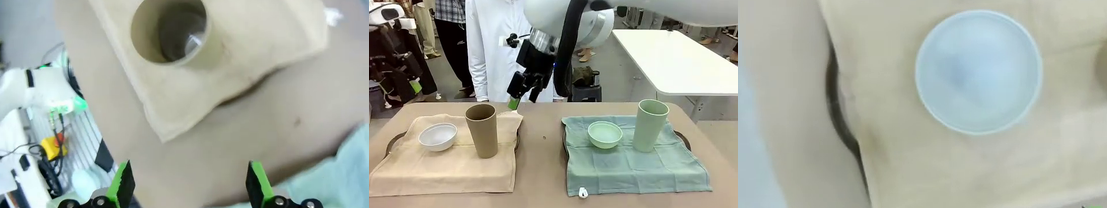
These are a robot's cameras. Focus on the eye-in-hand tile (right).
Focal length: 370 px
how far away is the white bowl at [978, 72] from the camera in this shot Approximately 37 centimeters.
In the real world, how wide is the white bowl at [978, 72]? It's about 13 centimeters across.
